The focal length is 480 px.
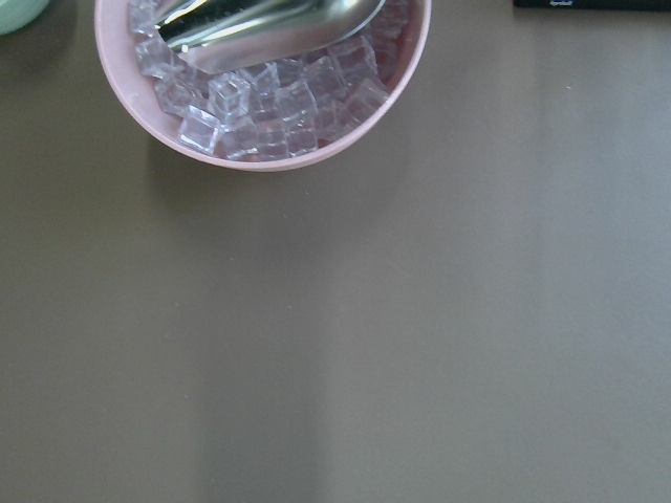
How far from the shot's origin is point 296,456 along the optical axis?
35.2 cm

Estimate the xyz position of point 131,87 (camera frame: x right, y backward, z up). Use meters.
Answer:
(-0.129, -0.305, 0.103)

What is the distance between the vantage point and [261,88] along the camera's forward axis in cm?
32.1

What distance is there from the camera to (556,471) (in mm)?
345

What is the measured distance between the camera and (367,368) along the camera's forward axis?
0.356 m

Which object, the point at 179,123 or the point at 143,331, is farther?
the point at 143,331

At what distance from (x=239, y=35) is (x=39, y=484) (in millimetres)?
350

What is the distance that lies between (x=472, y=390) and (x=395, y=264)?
107mm

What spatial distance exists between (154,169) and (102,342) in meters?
0.136

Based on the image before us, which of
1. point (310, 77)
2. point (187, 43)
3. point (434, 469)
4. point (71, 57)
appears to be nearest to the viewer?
point (187, 43)

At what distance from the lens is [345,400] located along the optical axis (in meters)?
0.354

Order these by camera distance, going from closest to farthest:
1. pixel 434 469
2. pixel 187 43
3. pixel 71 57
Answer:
1. pixel 187 43
2. pixel 434 469
3. pixel 71 57

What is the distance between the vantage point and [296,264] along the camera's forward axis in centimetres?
36.4

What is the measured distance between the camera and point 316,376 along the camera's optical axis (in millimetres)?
356

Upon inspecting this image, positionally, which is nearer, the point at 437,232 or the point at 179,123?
the point at 179,123

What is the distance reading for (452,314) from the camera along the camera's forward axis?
14.06 inches

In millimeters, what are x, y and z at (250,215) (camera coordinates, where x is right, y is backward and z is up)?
(-66, -368, 26)

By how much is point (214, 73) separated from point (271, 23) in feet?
0.170

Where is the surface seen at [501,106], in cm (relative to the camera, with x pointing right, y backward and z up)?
(12.5, -36.9, 10.9)

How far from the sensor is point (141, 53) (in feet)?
1.057

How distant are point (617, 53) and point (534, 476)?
32.1cm

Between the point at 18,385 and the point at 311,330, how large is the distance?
224 mm

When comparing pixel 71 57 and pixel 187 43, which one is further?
pixel 71 57
